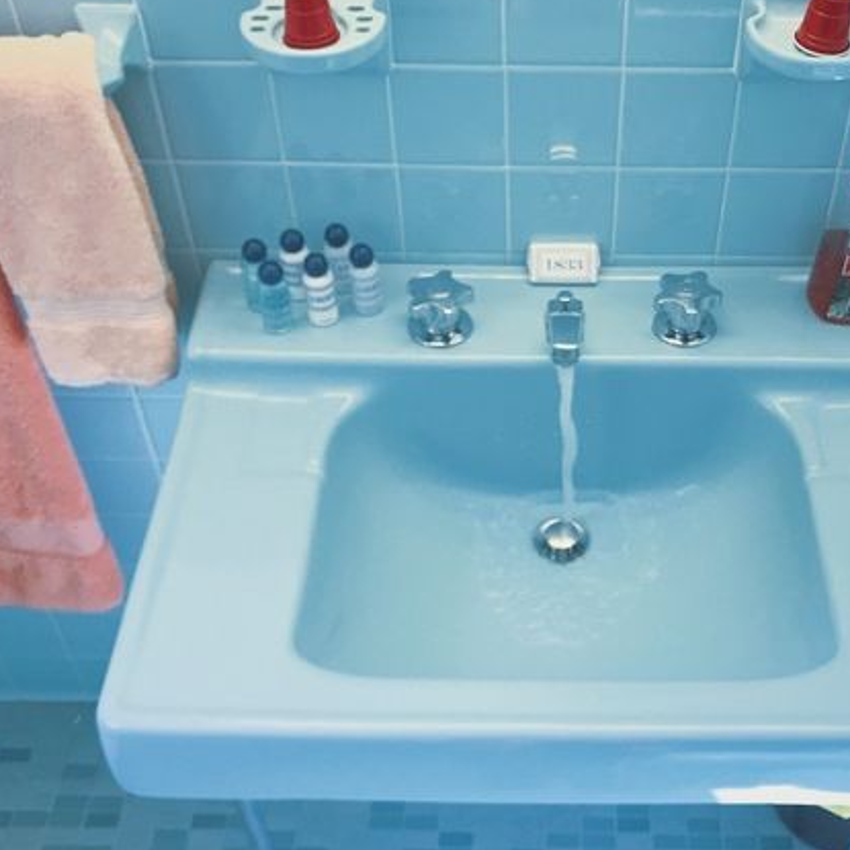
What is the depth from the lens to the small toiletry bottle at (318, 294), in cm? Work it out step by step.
Opposite edges: (316, 252), (325, 327)
Actual size across the view ≈ 7.6 cm
Size in pixels = √((325 - 316)² + (327 - 252)²) = 76 px
Focal length ≈ 1240 px
Depth = focal length · actual size / size in pixels = 1240 · 7.6 / 76 = 124.0 cm
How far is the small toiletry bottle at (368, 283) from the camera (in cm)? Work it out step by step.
Opposite edges: (363, 242), (369, 316)
Actual size across the view ≈ 7.6 cm
Size in pixels = √((369 - 363)² + (316 - 242)²) = 74 px
Depth = focal length · actual size / size in pixels = 1240 · 7.6 / 74 = 127.4 cm
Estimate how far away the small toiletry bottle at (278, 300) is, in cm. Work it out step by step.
Opposite edges: (270, 258), (278, 333)
Actual size across the view ≈ 7.5 cm
Size in pixels = √((278 - 270)² + (333 - 258)²) = 75 px
Depth = focal length · actual size / size in pixels = 1240 · 7.5 / 75 = 124.0 cm
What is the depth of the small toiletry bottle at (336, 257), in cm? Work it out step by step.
Opposite edges: (339, 222), (342, 303)
Actual size across the view ≈ 8.4 cm
Size in pixels = √((342 - 339)² + (303 - 222)²) = 81 px
Depth = focal length · actual size / size in pixels = 1240 · 8.4 / 81 = 128.6 cm
